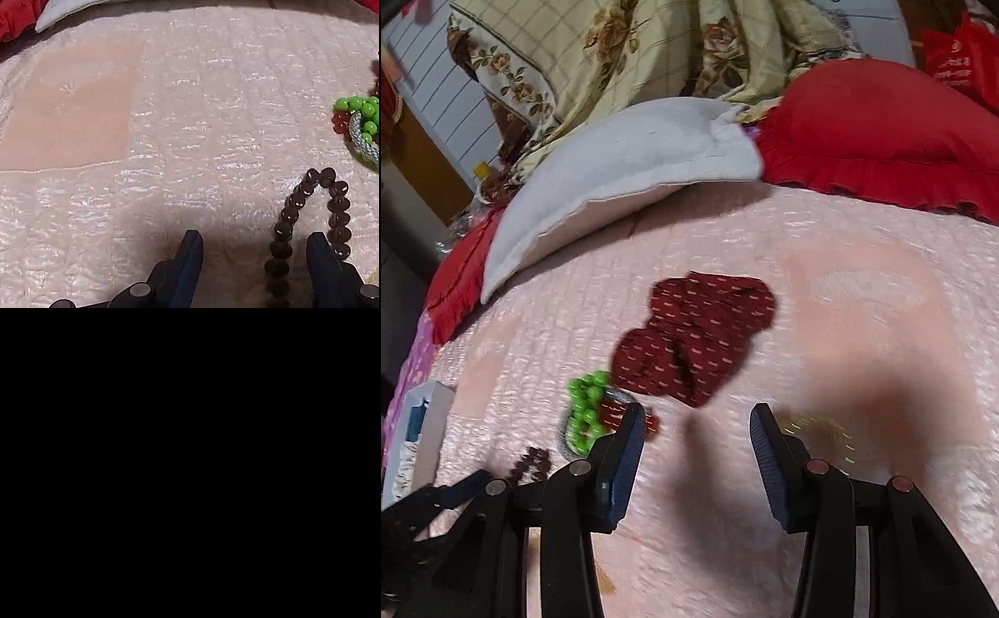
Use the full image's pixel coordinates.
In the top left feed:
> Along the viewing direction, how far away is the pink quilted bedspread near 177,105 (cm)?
18.1 centimeters.
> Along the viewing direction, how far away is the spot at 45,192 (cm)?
14.8 centimeters.
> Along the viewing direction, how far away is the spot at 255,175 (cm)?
14.5 centimeters.
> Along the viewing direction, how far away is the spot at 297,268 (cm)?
11.3 centimeters.
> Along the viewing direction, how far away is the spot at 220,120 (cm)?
17.1 centimeters.
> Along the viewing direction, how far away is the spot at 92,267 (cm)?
12.1 centimeters.
